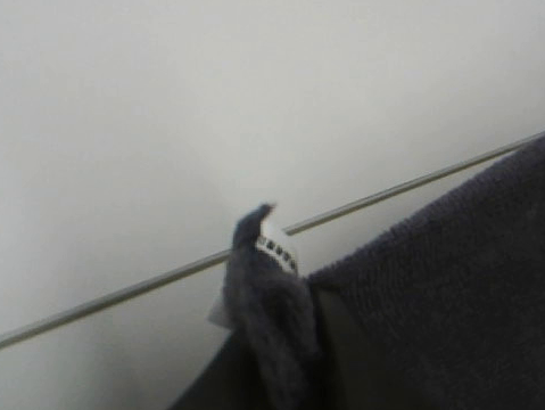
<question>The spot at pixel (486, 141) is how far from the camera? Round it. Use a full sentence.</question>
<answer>The camera depth at the spot at pixel (486, 141) is 0.27 meters.</answer>
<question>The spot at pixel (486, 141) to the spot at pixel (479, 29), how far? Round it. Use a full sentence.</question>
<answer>The distance separating the spot at pixel (486, 141) and the spot at pixel (479, 29) is roughly 0.09 meters.</answer>
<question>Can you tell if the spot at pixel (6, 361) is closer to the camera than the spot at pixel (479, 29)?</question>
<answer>yes</answer>
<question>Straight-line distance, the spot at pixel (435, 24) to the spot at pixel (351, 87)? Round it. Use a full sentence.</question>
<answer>The distance of the spot at pixel (435, 24) from the spot at pixel (351, 87) is about 0.08 meters.</answer>
